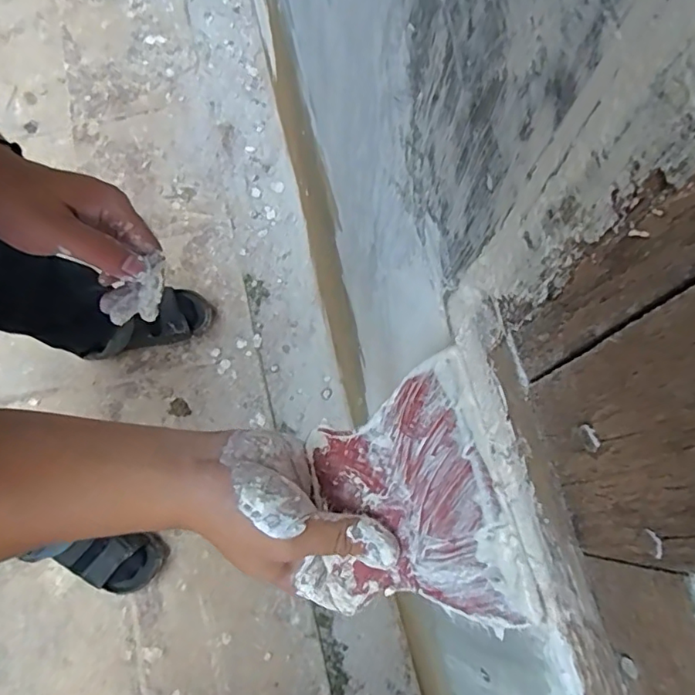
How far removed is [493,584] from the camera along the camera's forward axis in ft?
0.77

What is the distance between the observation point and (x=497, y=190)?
0.603 ft

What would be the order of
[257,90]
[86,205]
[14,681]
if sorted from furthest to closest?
[257,90]
[14,681]
[86,205]

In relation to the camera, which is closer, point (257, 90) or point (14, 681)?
point (14, 681)

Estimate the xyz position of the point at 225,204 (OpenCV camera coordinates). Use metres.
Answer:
(-0.258, -0.304, 1.141)

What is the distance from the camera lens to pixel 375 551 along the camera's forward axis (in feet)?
0.85

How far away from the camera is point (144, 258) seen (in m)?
0.32

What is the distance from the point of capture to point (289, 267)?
3.613 ft

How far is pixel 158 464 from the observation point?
0.28 meters

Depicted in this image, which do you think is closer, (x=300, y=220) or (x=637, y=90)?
(x=637, y=90)

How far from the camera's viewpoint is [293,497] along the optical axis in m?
0.26

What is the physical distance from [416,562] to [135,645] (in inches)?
34.10

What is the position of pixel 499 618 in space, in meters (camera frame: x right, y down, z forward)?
(0.066, 0.117, 0.233)

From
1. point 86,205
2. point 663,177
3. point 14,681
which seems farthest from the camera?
point 14,681

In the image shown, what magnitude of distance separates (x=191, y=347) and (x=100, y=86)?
2.307 feet

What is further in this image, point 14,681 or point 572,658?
point 14,681

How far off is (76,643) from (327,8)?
1.02m

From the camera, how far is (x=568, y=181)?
14.2 cm

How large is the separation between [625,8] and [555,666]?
23.7 centimetres

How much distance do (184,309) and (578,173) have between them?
3.207 ft

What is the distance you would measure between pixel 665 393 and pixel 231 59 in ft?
4.49

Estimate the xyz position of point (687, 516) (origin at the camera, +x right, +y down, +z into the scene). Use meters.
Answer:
(0.078, 0.039, 0.123)

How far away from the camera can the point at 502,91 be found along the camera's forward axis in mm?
164
